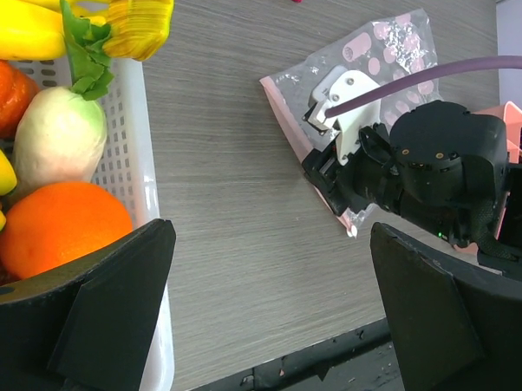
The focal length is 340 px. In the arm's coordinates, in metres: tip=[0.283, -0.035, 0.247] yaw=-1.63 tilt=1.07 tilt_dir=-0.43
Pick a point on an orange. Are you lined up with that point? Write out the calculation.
Orange: at (68, 219)
Spot straight below the gripper: (143, 217)
Offset right in the picture ≈ -0.071 m
Offset up in the picture ≈ 0.002 m
Picture right, in the arm's axes = (cos(yaw), sin(yaw)) = (cos(-1.63), sin(-1.63)) = (-0.059, -0.998)
Picture up, in the arm's axes = (-sin(yaw), cos(yaw)) = (0.998, -0.059)
Move = offset right · picture right + offset up · picture up = -0.071 · (-0.059, -0.998) + 0.002 · (0.998, -0.059) = (0.006, 0.071) m
New position = tip + move = (0.283, -0.035) + (0.006, 0.071) = (0.289, 0.036) m
Length of the move = √(0.006² + 0.071²) = 0.071 m
Lined up (within 0.02 m)? 0.071 ≥ 0.02, so no
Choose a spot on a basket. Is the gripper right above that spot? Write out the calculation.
Basket: at (126, 166)
Spot straight below the gripper: (143, 217)
Offset right in the picture ≈ -0.034 m
Offset up in the picture ≈ 0.040 m
Picture right, in the arm's axes = (cos(yaw), sin(yaw)) = (cos(-1.63), sin(-1.63)) = (-0.059, -0.998)
Picture up, in the arm's axes = (-sin(yaw), cos(yaw)) = (0.998, -0.059)
Move = offset right · picture right + offset up · picture up = -0.034 · (-0.059, -0.998) + 0.040 · (0.998, -0.059) = (0.042, 0.032) m
New position = tip + move = (0.283, -0.035) + (0.042, 0.032) = (0.325, -0.003) m
Length of the move = √(0.042² + 0.032²) = 0.053 m
Lined up (within 0.02 m)? 0.053 ≥ 0.02, so no
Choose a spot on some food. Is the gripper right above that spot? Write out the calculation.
Food: at (18, 87)
Spot straight below the gripper: (143, 217)
Offset right in the picture ≈ -0.101 m
Offset up in the picture ≈ 0.089 m
Picture right, in the arm's axes = (cos(yaw), sin(yaw)) = (cos(-1.63), sin(-1.63)) = (-0.059, -0.998)
Picture up, in the arm's axes = (-sin(yaw), cos(yaw)) = (0.998, -0.059)
Move = offset right · picture right + offset up · picture up = -0.101 · (-0.059, -0.998) + 0.089 · (0.998, -0.059) = (0.095, 0.096) m
New position = tip + move = (0.283, -0.035) + (0.095, 0.096) = (0.378, 0.061) m
Length of the move = √(0.095² + 0.096²) = 0.135 m
Lined up (within 0.02 m)? 0.135 ≥ 0.02, so no
